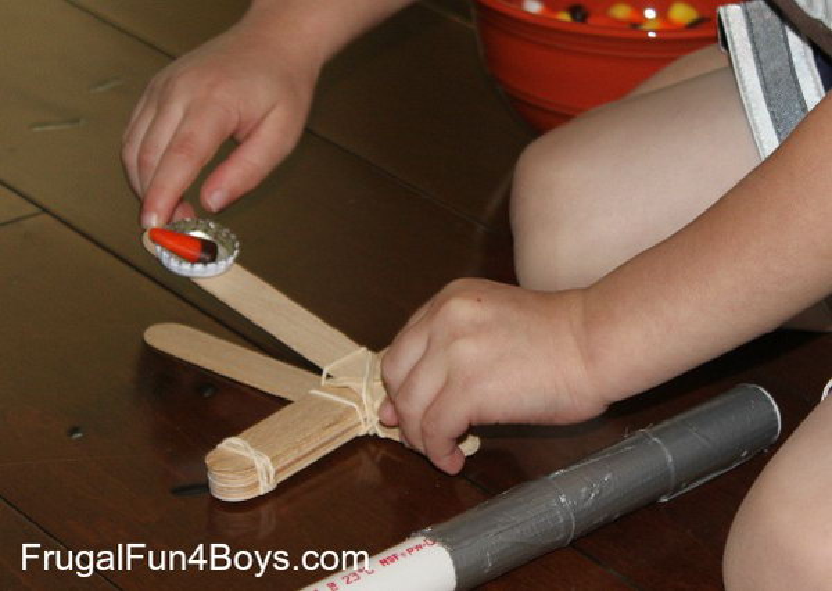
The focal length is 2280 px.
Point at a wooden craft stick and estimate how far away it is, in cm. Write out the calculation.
Position in the image: (312, 394)
Endpoints: (143, 239), (465, 452)
Apparent size = √((465 - 143)² + (452 - 239)²) = 386 px
True size ≈ 13.7 cm
Depth = focal length · true size / apparent size = 2280 · 13.7 / 386 = 80.9 cm
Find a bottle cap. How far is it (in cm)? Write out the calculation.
Position in the image: (200, 232)
Endpoints: (151, 249), (239, 247)
Apparent size = √((239 - 151)² + (249 - 247)²) = 88 px
True size ≈ 3.2 cm
Depth = focal length · true size / apparent size = 2280 · 3.2 / 88 = 82.9 cm
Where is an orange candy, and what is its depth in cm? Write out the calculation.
Position in the image: (185, 244)
Endpoints: (149, 233), (215, 255)
Apparent size = √((215 - 149)² + (255 - 233)²) = 70 px
True size ≈ 2.5 cm
Depth = focal length · true size / apparent size = 2280 · 2.5 / 70 = 81.4 cm
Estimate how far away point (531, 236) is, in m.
0.867
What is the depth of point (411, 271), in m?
0.891
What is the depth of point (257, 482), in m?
0.770
